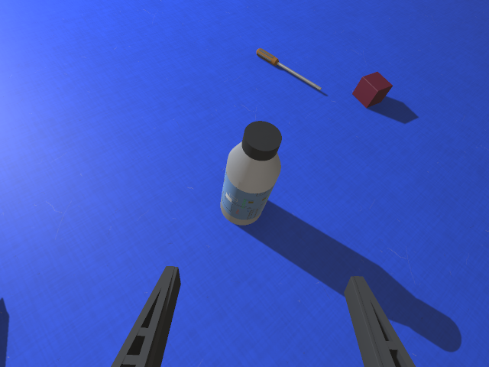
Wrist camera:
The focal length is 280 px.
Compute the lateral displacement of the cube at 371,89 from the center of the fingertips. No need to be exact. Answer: 17 cm right
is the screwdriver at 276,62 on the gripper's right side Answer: Yes
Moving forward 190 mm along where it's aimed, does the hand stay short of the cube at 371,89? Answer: Yes
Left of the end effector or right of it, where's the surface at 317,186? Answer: Right
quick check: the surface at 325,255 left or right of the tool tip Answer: Right
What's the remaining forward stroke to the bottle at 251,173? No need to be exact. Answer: Roughly 12 cm
